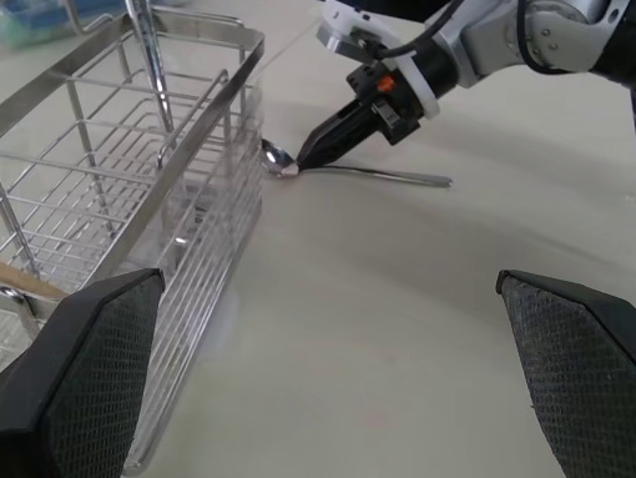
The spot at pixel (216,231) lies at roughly 28 centimeters from the camera.
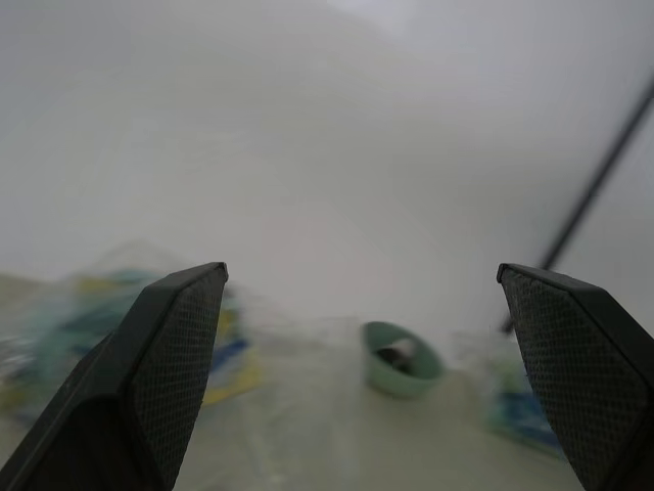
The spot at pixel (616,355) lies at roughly 6 centimeters from the camera.
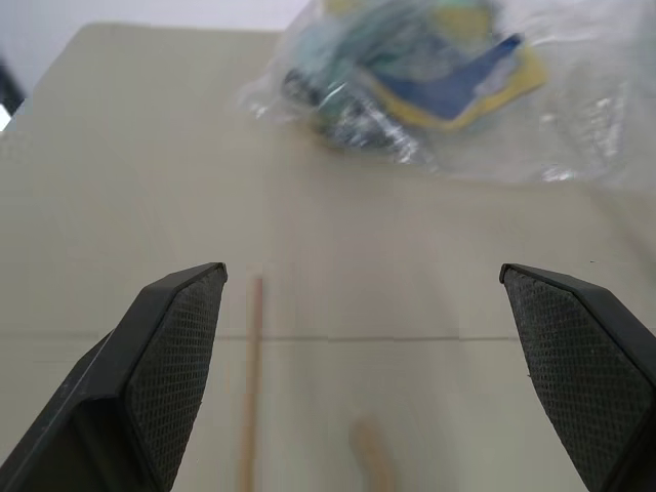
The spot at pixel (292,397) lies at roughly 23 centimeters from the camera.
